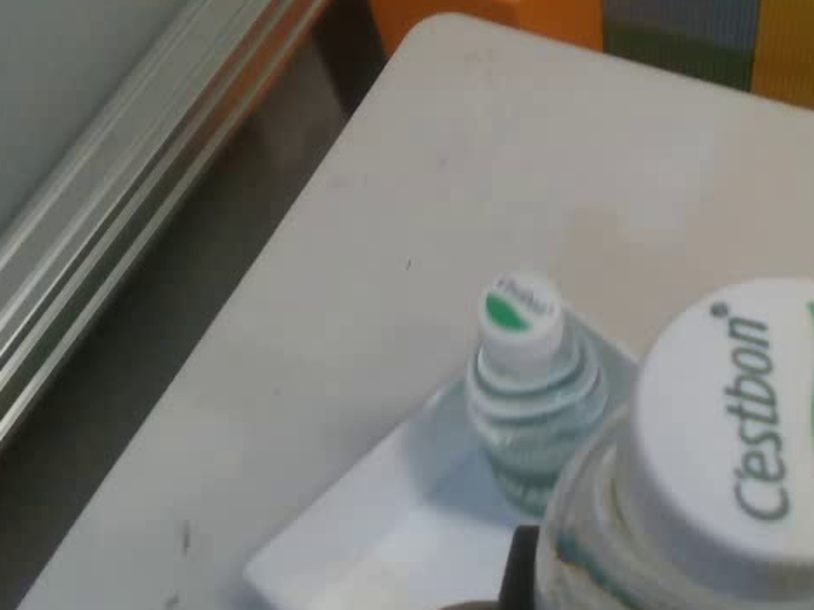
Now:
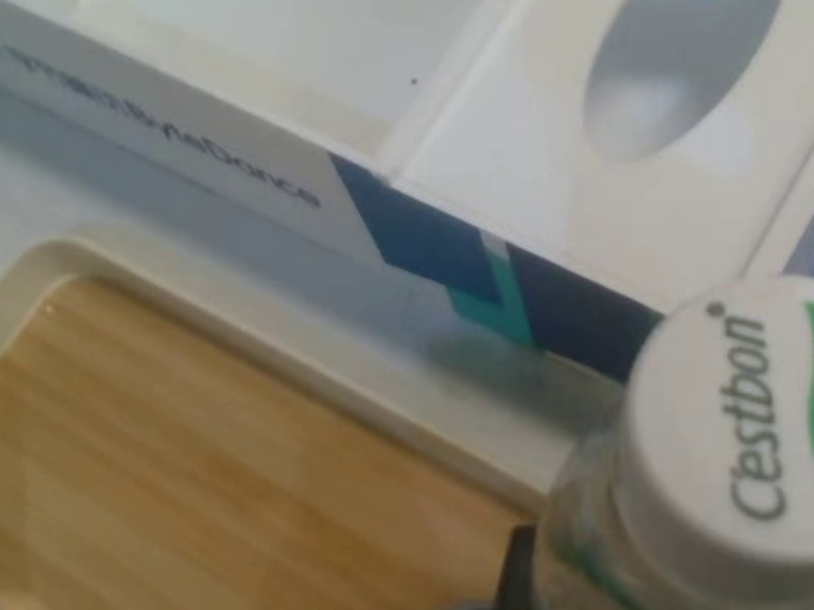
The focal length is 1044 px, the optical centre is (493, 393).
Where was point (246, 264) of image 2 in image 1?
out of view
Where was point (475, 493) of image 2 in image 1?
out of view
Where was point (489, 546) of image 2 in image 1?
out of view
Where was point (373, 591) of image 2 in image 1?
out of view
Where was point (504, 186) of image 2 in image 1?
out of view
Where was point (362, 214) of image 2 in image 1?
out of view
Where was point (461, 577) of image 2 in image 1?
out of view
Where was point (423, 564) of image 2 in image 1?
out of view
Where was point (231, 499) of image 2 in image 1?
out of view
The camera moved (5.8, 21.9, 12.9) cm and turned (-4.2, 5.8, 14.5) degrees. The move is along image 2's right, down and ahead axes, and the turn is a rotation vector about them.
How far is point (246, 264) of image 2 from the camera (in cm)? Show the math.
Match in image 1: out of view, so can't triangulate
Depth by eye ≈ 36.6 cm
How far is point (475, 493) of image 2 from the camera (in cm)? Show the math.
Match in image 1: out of view, so can't triangulate
Depth by eye ≈ 32.3 cm
